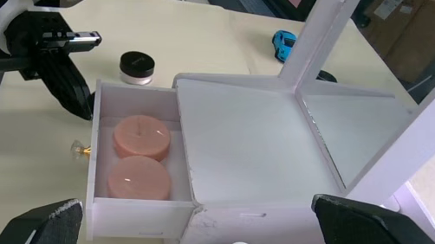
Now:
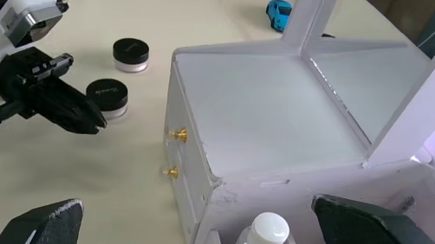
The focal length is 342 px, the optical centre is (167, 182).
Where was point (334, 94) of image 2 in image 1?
[320, 137]
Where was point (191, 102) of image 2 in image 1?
[185, 128]
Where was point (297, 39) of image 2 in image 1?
[293, 78]
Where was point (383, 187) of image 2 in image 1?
hidden
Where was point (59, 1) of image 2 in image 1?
moved
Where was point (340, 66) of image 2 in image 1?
[329, 110]
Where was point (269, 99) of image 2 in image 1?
[258, 133]
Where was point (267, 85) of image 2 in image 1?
[259, 119]
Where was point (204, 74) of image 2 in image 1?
[201, 102]
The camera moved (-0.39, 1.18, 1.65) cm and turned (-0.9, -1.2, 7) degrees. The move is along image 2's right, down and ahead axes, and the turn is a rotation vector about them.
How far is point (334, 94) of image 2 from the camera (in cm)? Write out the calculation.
In image 1: (320, 137)
Lens distortion: small
With the camera's turn undone = (320, 137) rotated by (0.9, 1.2, -7) degrees = (322, 112)
Shift in y = 112 - 94 = 18 px
Pixels from centre = 112 - 182 = -70 px
Depth = (focal length * move down - pixels from centre * move ahead) / shift = (342 * 1.18 - (-70) * 1.65) / 18 = (403.56 - (-115.5)) / 18 = 519.06 / 18 = 28.8 cm
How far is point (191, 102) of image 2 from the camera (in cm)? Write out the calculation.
In image 1: (185, 128)
Lens distortion: small
With the camera's turn undone = (185, 128) rotated by (0.9, 1.2, -7) degrees = (185, 120)
Shift in y = 120 - 102 = 18 px
Pixels from centre = 120 - 182 = -62 px
Depth = (focal length * move down - pixels from centre * move ahead) / shift = (342 * 1.18 - (-62) * 1.65) / 18 = (403.56 - (-102.3)) / 18 = 505.86 / 18 = 28.1 cm
